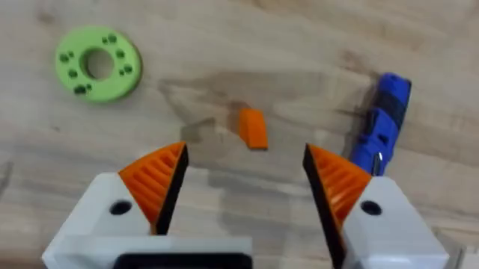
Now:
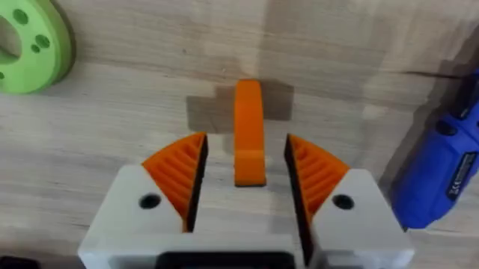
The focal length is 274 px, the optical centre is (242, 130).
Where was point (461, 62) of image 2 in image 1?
[364, 108]
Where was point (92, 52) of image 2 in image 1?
[150, 82]
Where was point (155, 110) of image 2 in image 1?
[183, 124]
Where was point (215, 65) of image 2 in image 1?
[228, 97]
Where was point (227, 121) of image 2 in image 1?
[230, 135]
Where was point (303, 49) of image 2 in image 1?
[280, 92]
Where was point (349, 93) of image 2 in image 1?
[307, 121]
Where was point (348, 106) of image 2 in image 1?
[306, 130]
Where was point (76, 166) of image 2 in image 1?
[110, 166]
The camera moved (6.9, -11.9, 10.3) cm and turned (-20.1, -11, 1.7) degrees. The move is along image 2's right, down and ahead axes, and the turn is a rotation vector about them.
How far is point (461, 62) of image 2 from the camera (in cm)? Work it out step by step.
In image 1: (364, 108)
Lens distortion: small
Without the rotation = (364, 108) rotated by (20.1, 11, -1.7) degrees = (450, -12)
Shift in y = -12 - 62 = -74 px
Pixels from centre = -12 - 130 = -142 px
Depth = (focal length * move down - pixels from centre * move ahead) / shift = (274 * (-11.9) - (-142) * 10.3) / (-74) = (-3260.6 - (-1462.6)) / (-74) = -1798 / (-74) = 24.3 cm
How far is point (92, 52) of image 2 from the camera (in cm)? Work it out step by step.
In image 1: (150, 82)
Lens distortion: small
Without the rotation = (150, 82) rotated by (20.1, 11, -1.7) degrees = (195, -21)
Shift in x = 195 - 92 = 103 px
Pixels from centre = 195 - 242 = -47 px
Depth = (focal length * move right - pixels from centre * move ahead) / shift = (274 * 6.9 - (-47) * 10.3) / 103 = (1890.6 - (-484.1)) / 103 = 2374.7 / 103 = 23.1 cm
